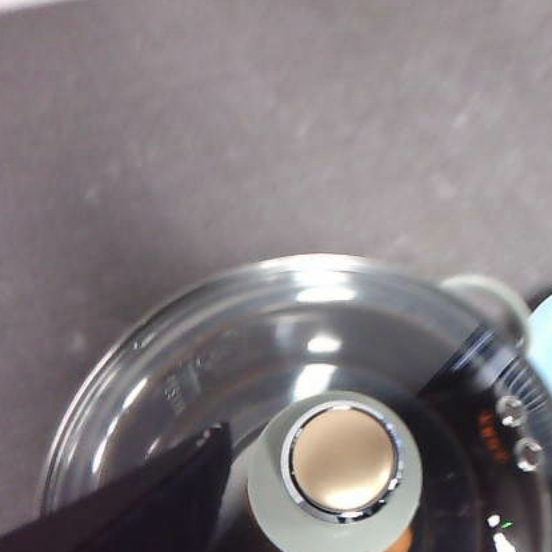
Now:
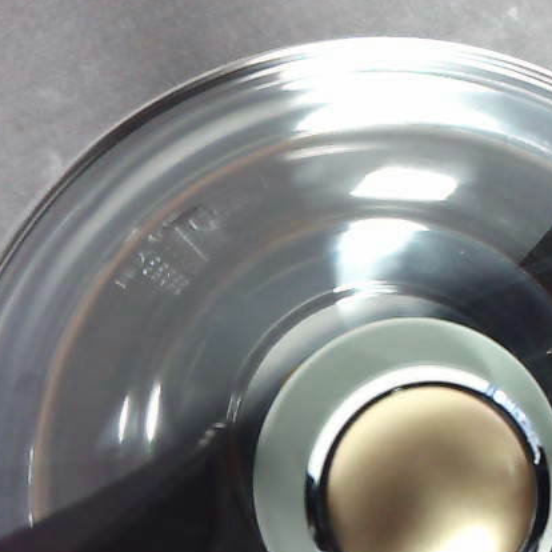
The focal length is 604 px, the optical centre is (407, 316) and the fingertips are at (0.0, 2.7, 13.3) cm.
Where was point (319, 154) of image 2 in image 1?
[278, 319]
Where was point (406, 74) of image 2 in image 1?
[332, 274]
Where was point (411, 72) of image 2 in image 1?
[335, 274]
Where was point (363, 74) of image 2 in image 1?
[308, 275]
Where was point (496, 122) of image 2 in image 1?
[391, 304]
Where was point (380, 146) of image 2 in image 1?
[318, 311]
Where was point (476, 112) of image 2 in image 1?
[378, 298]
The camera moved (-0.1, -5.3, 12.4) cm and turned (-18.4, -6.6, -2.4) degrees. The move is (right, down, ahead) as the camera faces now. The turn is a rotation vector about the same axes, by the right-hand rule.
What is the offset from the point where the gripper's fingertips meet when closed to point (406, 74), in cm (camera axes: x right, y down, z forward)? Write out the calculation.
In image 1: (332, 274)
Lens distortion: small
Corrected for the turn = (332, 274) rotated by (18.4, 6.6, 2.4) degrees = (406, 66)
Parallax in y = 66 - 74 = -8 px, too small to triangulate
Depth ≈ 15.9 cm
Right of the camera = (x - centre x) × depth / focal length = (406 - 407) × 15.9 / 604 = 0.0 cm
Down from the camera = (y - centre y) × depth / focal length = (74 - 316) × 15.9 / 604 = -6.4 cm
Offset = (right, down, depth) - fingertips = (0.0, -6.4, 15.9) - (0.0, 2.7, 13.3) = (0.0, -9.1, 2.6) cm
Would the fingertips close on that exact spot? no
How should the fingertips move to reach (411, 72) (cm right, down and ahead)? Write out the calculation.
In image 1: (335, 274)
Lens distortion: small
Corrected for the turn = (335, 274) rotated by (18.4, 6.6, 2.4) degrees = (409, 66)
Parallax in y = 66 - 72 = -6 px, too small to triangulate
Depth ≈ 16.0 cm
Right of the camera = (x - centre x) × depth / focal length = (411 - 407) × 16.0 / 604 = 0.1 cm
Down from the camera = (y - centre y) × depth / focal length = (72 - 316) × 16.0 / 604 = -6.5 cm
Offset = (right, down, depth) - fingertips = (0.1, -6.5, 16.0) - (0.0, 2.7, 13.3) = (0.1, -9.2, 2.7) cm
Would the fingertips close on that exact spot? no
